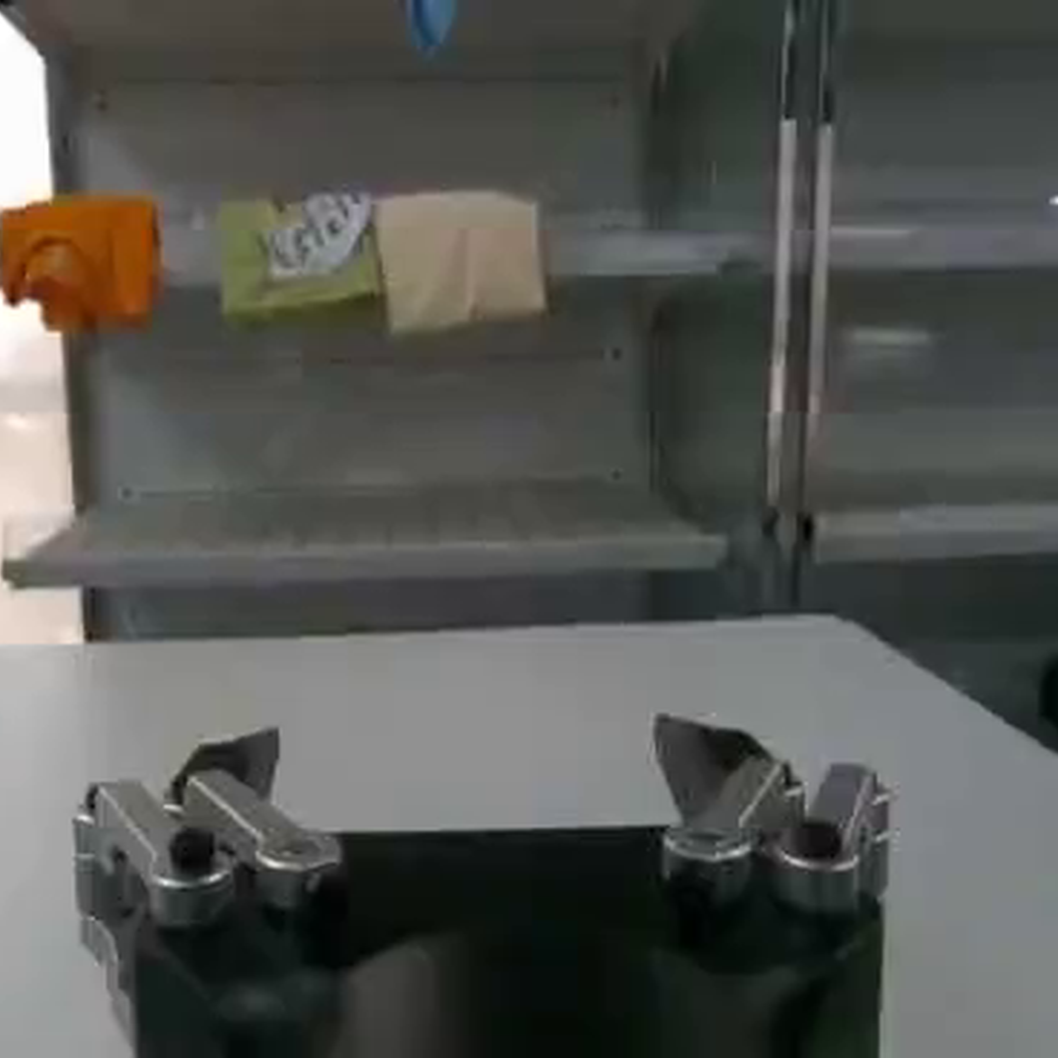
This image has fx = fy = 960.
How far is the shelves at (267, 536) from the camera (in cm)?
128.0
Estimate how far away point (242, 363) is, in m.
1.495
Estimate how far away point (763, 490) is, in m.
1.095
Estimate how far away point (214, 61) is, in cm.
140.4
